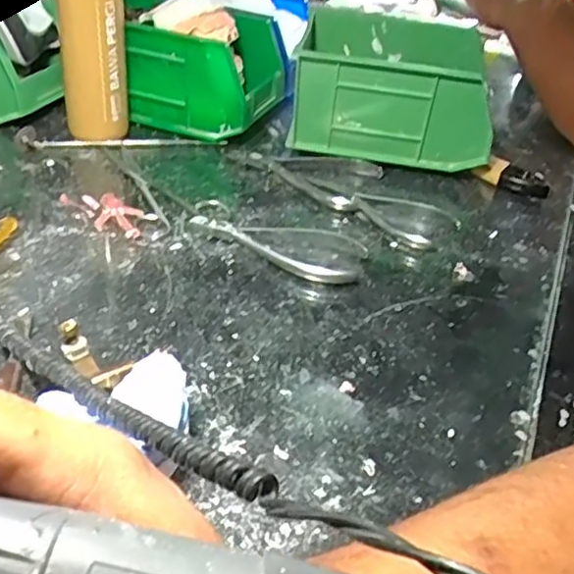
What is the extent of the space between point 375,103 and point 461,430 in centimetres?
31.8

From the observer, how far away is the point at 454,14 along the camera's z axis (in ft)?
3.326

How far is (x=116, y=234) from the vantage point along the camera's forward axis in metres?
0.450

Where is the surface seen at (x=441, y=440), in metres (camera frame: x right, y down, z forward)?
(0.077, 0.077, 0.329)

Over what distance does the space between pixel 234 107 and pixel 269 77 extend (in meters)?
0.079

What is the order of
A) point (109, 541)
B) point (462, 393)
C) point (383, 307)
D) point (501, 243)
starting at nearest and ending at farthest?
point (109, 541) < point (462, 393) < point (383, 307) < point (501, 243)

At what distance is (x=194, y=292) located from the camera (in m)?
0.408

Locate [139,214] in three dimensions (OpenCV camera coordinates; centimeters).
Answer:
(-10.4, -5.1, 46.9)

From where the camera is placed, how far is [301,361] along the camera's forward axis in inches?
14.47

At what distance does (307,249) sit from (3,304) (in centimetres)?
19.9

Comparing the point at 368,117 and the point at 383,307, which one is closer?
the point at 383,307

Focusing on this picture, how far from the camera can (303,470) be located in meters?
0.306

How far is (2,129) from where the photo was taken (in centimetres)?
56.6

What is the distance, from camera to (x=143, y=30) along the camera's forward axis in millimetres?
554

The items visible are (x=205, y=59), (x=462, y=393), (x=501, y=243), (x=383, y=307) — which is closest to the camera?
(x=462, y=393)

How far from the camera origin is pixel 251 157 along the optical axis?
1.824 feet

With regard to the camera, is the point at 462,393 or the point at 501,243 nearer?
the point at 462,393

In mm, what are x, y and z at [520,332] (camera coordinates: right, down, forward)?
(144, 28, 407)

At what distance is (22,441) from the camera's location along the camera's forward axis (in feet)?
0.436

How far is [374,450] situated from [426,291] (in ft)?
0.478

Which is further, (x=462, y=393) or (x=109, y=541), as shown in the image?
(x=462, y=393)

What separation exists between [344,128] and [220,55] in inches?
4.62

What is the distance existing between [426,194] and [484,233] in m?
0.074
